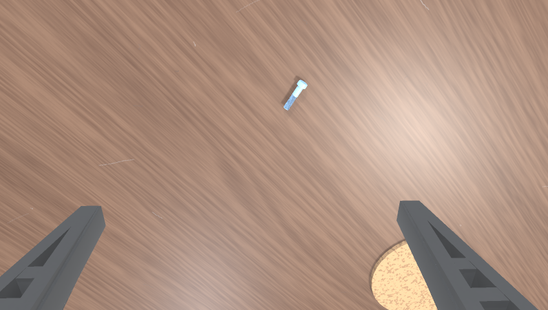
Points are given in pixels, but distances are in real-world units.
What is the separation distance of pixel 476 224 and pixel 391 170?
92 millimetres

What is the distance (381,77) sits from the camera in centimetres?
26.3

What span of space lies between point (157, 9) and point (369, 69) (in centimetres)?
13.4

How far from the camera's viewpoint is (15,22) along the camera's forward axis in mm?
237

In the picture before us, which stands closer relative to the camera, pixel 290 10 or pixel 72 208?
pixel 290 10

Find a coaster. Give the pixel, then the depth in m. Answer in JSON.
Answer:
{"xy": [400, 281], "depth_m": 0.347}

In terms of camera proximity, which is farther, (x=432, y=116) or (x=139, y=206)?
(x=139, y=206)

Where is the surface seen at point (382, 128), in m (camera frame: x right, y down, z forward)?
(0.074, -0.018, 0.281)

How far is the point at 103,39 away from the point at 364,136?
178 mm

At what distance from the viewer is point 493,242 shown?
33.6 centimetres

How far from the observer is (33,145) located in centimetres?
27.5

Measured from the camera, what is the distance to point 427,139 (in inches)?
11.27

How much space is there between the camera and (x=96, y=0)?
0.233 meters

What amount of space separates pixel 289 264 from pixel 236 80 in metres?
0.162

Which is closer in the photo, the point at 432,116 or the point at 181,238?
the point at 432,116

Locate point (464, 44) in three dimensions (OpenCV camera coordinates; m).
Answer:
(0.119, -0.069, 0.255)

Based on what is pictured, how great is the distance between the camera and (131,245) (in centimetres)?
32.0

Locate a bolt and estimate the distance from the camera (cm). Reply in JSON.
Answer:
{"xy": [295, 93], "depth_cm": 26.0}

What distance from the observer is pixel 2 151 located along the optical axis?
27.6 centimetres
